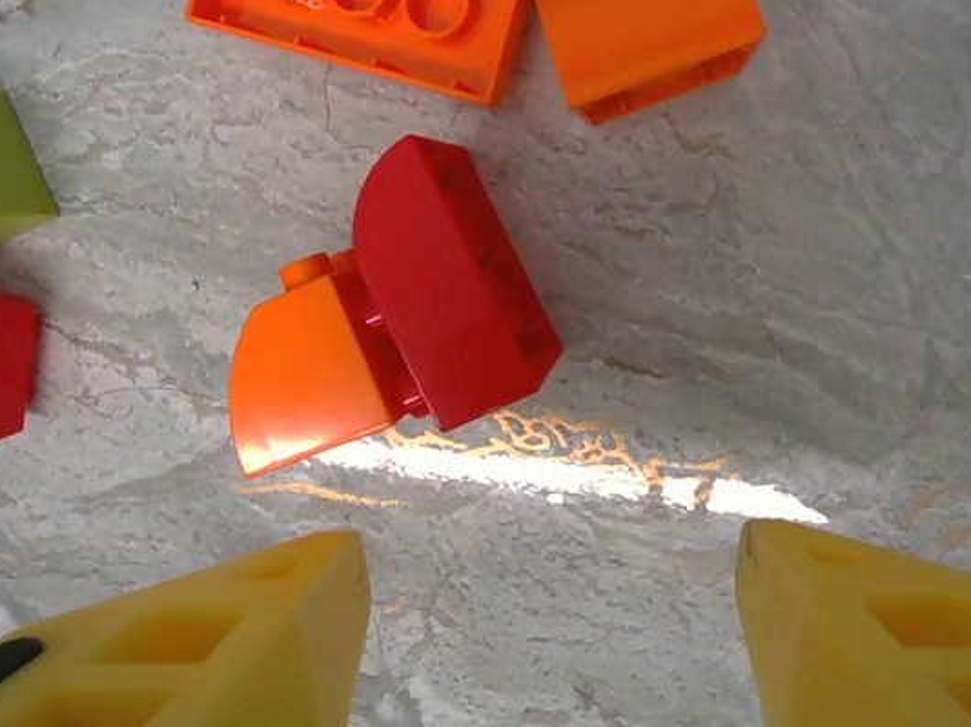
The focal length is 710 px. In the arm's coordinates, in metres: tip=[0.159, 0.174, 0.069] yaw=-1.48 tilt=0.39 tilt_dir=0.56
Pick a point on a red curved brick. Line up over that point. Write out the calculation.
Red curved brick: pixel (454, 281)
Going straight down, the gripper lands at: (600, 434)
Gap right in the image ≈ -0.020 m
Gap up in the image ≈ 0.035 m
Image right, in the arm's axes = (cos(yaw), sin(yaw)) = (cos(-1.48), sin(-1.48)) = (0.091, -0.996)
Image up, in the arm's axes = (-sin(yaw), cos(yaw)) = (0.996, 0.091)
Move = gap right * image right + gap up * image up = -0.020 * (0.091, -0.996) + 0.035 * (0.996, 0.091) = (0.033, 0.023) m
Goal = tip + move = (0.159, 0.174) + (0.033, 0.023) = (0.192, 0.197) m
Distance to move = sqrt(0.033^2 + 0.023^2) = 0.040 m
Already lined up (within 0.02 m)? 0.040 >= 0.02, so no
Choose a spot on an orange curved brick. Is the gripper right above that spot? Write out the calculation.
Orange curved brick: pixel (308, 372)
Going straight down, the gripper lands at: (600, 434)
Gap right in the image ≈ -0.046 m
Gap up in the image ≈ 0.019 m
Image right, in the arm's axes = (cos(yaw), sin(yaw)) = (cos(-1.48), sin(-1.48)) = (0.091, -0.996)
Image up, in the arm's axes = (-sin(yaw), cos(yaw)) = (0.996, 0.091)
Move = gap right * image right + gap up * image up = -0.046 * (0.091, -0.996) + 0.019 * (0.996, 0.091) = (0.015, 0.048) m
Goal = tip + move = (0.159, 0.174) + (0.015, 0.048) = (0.174, 0.222) m
Distance to move = sqrt(0.015^2 + 0.048^2) = 0.050 m
Lined up (within 0.02 m)? 0.050 >= 0.02, so no
